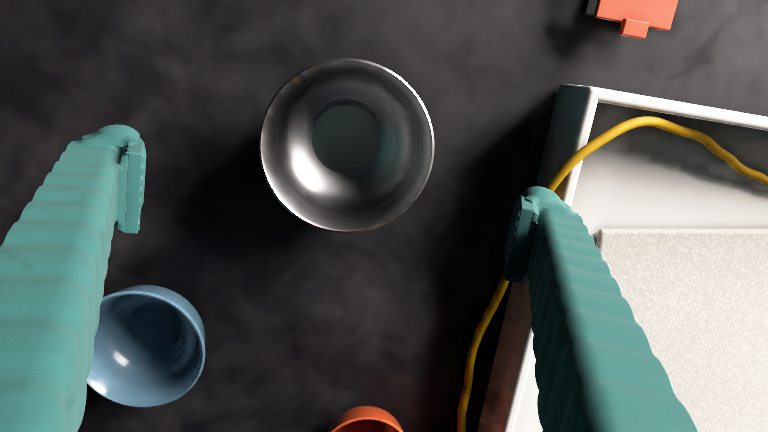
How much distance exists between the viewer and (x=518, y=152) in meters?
0.391

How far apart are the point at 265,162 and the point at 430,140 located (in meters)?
0.099

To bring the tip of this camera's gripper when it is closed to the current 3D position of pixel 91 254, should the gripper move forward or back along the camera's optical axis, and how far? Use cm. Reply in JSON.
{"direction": "back", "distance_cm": 15.7}

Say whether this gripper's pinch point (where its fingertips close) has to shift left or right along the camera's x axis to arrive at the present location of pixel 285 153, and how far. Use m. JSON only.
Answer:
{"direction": "left", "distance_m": 0.036}

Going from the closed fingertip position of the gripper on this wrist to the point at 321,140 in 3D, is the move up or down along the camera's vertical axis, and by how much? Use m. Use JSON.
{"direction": "up", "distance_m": 0.041}

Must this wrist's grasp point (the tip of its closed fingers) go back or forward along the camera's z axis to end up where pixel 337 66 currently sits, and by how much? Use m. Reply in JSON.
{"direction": "forward", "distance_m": 0.025}

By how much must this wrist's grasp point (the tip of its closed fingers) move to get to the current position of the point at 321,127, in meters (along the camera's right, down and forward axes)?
(-0.014, -0.050, 0.067)

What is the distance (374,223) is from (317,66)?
99mm

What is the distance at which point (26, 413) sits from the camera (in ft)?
0.259

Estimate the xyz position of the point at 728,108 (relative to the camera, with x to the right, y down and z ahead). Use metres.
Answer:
(0.242, -0.075, 0.394)

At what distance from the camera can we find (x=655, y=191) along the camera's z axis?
400mm

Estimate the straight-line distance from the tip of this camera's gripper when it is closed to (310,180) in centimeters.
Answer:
7.4

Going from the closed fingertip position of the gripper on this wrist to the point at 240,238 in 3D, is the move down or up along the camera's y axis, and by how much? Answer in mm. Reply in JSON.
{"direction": "down", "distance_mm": 24}

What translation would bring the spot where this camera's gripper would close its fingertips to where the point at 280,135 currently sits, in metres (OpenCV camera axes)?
(-0.038, -0.042, 0.052)

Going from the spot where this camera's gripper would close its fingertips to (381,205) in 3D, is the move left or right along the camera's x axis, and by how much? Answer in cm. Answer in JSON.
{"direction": "right", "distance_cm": 2.5}

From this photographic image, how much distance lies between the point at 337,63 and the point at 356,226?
0.322 feet

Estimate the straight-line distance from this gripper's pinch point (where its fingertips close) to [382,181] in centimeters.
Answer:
7.9

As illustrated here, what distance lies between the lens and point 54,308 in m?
0.109

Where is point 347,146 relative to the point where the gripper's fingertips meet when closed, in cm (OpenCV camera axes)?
(0.2, -3.8, 7.2)

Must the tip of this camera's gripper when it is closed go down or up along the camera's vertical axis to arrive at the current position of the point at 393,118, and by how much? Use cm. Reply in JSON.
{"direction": "up", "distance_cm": 5.5}
